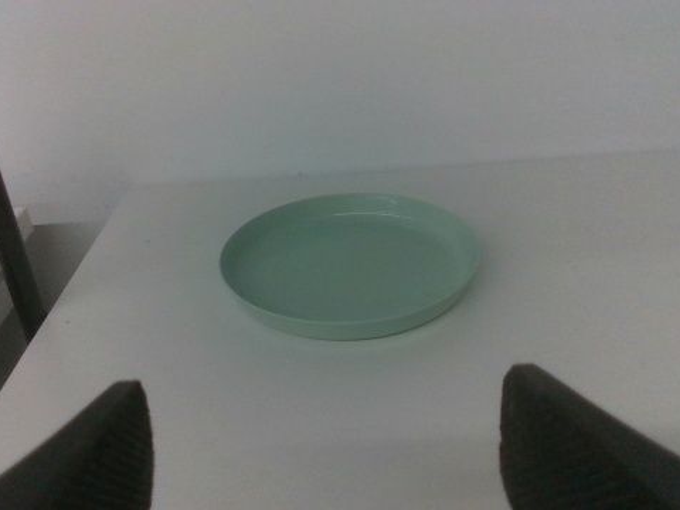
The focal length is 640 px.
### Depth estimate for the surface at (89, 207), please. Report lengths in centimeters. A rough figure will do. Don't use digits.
Sixty-six centimetres.

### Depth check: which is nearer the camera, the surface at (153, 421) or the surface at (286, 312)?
The surface at (153, 421).

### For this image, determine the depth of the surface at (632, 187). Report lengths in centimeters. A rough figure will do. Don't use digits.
Fifty-eight centimetres.

